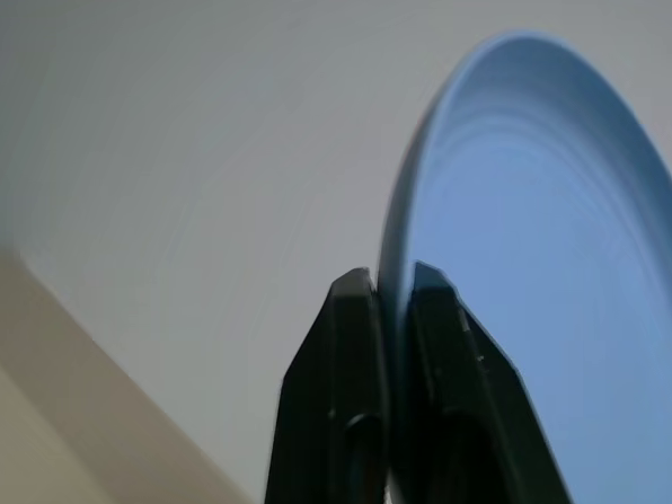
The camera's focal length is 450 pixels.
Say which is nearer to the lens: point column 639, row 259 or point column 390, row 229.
point column 390, row 229

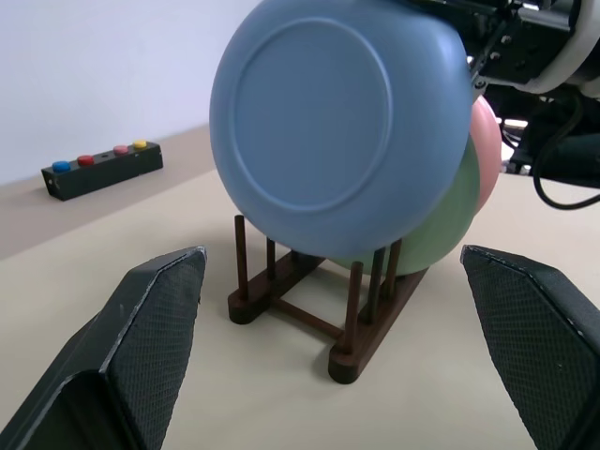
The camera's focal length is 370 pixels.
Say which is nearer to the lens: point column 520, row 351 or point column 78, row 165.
point column 520, row 351

